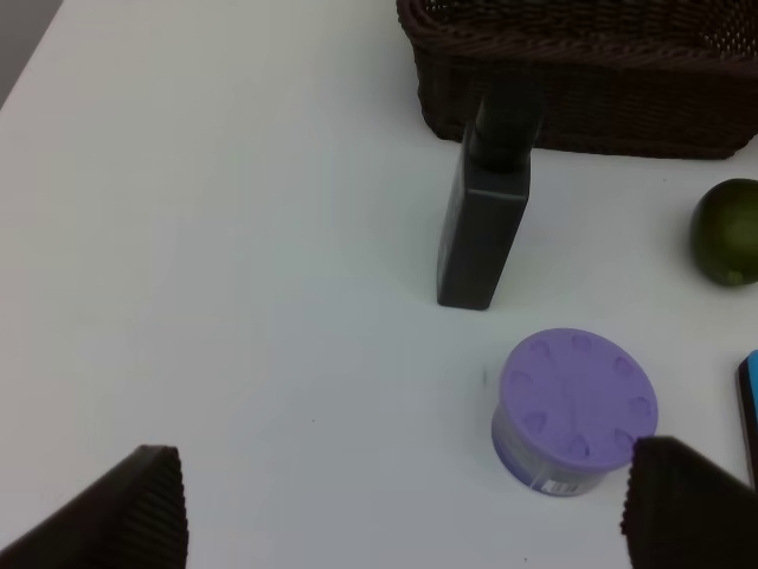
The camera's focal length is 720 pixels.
sideways and vertical correction to aim the gripper at the dark basket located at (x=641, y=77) (centimetres)? Round it. 16 centimetres to the right, 2 centimetres up
The purple-lidded tub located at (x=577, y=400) sits on which side of the fingers, left or right? Right
Still short of the purple-lidded tub after the jaws advance 40 centimetres straight ahead? Return a boolean. False
Distance from the jaw tips to the dark basket along the approach axis (centimetres)? Round it. 37 centimetres
